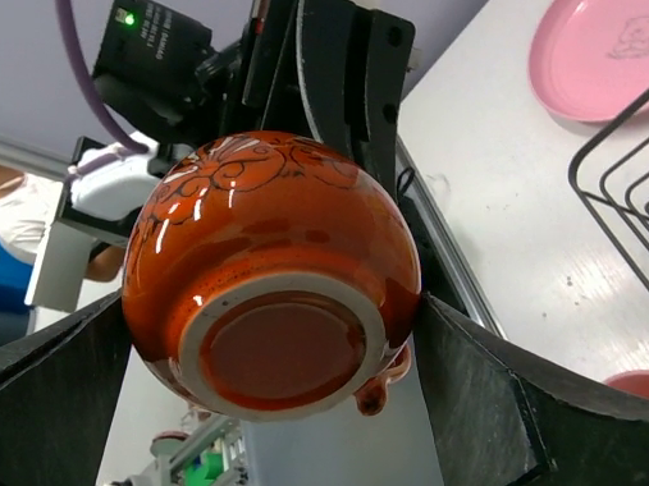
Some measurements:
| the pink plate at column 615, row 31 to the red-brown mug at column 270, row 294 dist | 0.560 m |
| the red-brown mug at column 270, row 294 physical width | 0.076 m |
